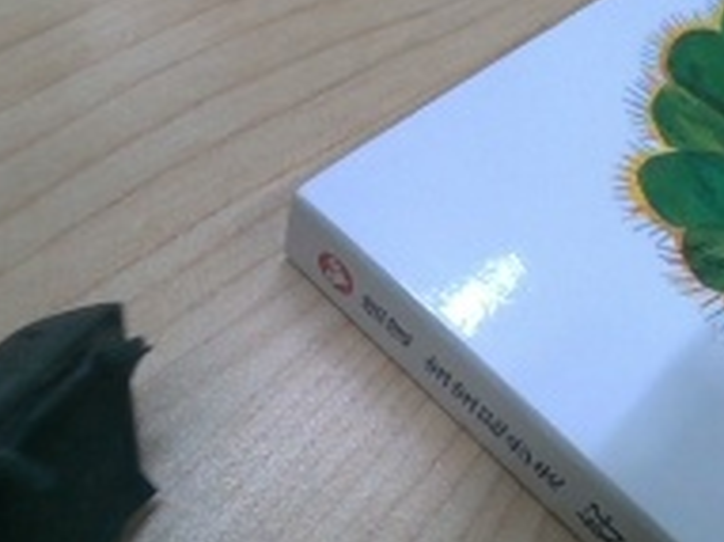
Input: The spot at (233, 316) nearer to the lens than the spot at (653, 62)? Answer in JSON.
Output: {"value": true}
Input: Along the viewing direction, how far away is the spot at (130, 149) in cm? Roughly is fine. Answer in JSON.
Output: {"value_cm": 13}
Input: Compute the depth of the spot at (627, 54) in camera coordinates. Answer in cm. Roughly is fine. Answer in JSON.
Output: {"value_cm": 13}
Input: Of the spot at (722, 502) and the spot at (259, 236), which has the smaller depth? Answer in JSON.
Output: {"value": "spot at (722, 502)"}
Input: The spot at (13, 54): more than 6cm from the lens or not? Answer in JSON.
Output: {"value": true}
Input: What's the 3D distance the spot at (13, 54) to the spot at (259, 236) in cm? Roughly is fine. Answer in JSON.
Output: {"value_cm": 5}
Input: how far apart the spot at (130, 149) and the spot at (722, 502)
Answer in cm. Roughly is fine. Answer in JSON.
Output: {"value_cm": 10}
